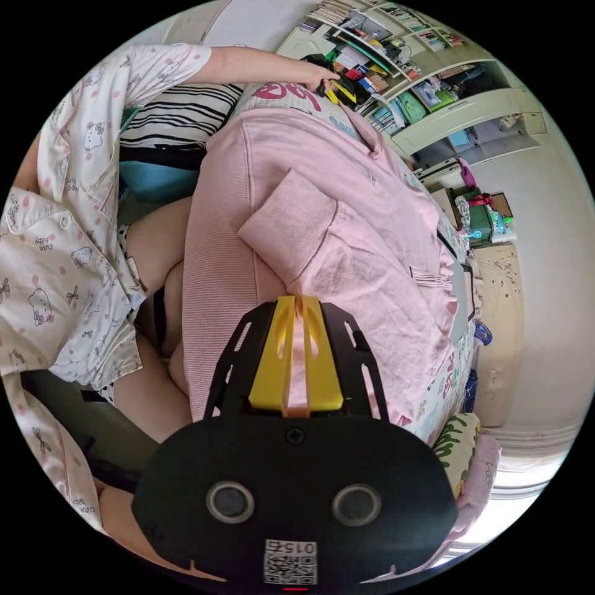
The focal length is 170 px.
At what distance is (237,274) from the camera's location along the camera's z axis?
0.673 ft

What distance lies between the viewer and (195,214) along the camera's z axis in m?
0.21

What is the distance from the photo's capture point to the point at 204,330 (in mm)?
193

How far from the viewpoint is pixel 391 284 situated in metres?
0.35

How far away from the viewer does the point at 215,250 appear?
0.656 feet

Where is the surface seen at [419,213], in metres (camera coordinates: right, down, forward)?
(0.479, -0.335, 0.518)

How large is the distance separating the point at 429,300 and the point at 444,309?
21.4 centimetres

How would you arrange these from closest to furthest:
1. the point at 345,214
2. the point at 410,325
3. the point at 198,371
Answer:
the point at 198,371
the point at 345,214
the point at 410,325

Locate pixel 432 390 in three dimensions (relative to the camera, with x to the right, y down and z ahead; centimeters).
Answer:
(58.7, 37.9, 54.5)

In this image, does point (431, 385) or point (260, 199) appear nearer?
point (260, 199)

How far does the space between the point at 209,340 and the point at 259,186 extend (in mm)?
222

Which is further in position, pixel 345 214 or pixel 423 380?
pixel 423 380

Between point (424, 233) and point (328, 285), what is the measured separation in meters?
0.58

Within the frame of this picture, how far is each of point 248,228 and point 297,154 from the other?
19.1cm

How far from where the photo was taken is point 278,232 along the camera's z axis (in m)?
0.22

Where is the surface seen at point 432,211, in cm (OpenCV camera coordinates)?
(59.1, -38.7, 55.3)

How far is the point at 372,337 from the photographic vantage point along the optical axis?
0.31 m

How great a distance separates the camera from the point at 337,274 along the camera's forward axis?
26.8 cm

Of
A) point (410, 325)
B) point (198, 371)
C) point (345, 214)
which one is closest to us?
point (198, 371)

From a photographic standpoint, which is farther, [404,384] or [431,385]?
[431,385]

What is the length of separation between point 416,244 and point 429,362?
1.246 feet

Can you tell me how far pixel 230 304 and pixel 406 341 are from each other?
1.334 ft

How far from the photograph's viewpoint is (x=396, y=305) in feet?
1.18
